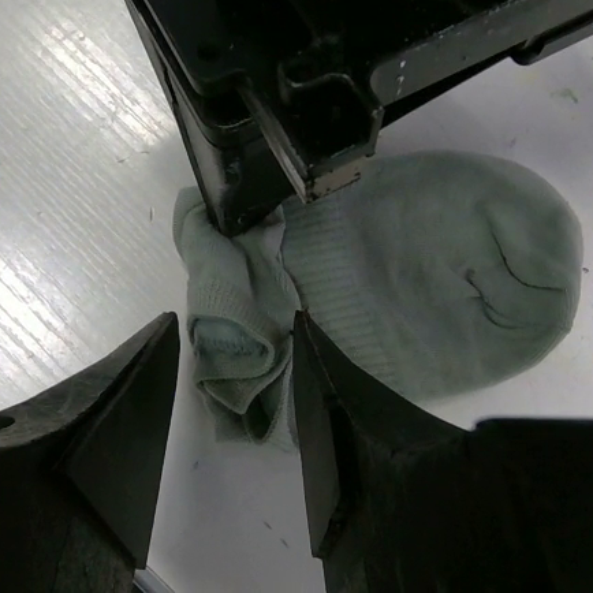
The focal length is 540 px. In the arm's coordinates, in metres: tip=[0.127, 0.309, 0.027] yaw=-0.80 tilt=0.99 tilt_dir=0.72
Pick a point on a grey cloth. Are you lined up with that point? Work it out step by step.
Grey cloth: at (437, 268)
Spot straight below the gripper: (234, 328)
Error right in the picture ≈ 0.065 m
Error up in the picture ≈ 0.020 m
Picture right, in the arm's axes = (cos(yaw), sin(yaw)) = (cos(-0.80), sin(-0.80)) = (0.697, -0.717)
Picture up, in the arm's axes = (-sin(yaw), cos(yaw)) = (0.717, 0.697)
Move = error right * picture right + error up * picture up = 0.065 * (0.697, -0.717) + 0.020 * (0.717, 0.697) = (0.060, -0.033) m
Goal = tip + move = (0.127, 0.309) + (0.060, -0.033) = (0.187, 0.276) m
Length of the move = sqrt(0.060^2 + (-0.033)^2) = 0.068 m
Lined up (within 0.02 m)? 0.068 >= 0.02, so no
